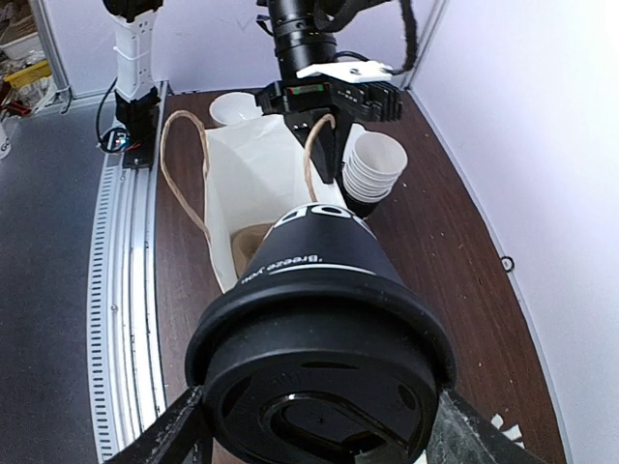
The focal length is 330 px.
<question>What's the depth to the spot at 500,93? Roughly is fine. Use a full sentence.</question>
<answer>Looking through the camera, the spot at 500,93 is about 62 centimeters away.</answer>
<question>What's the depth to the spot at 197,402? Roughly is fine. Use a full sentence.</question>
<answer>Looking through the camera, the spot at 197,402 is about 8 centimeters away.</answer>
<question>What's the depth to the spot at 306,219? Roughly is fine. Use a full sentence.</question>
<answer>Looking through the camera, the spot at 306,219 is about 15 centimeters away.</answer>
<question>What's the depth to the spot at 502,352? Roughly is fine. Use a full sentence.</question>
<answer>Looking through the camera, the spot at 502,352 is about 54 centimeters away.</answer>
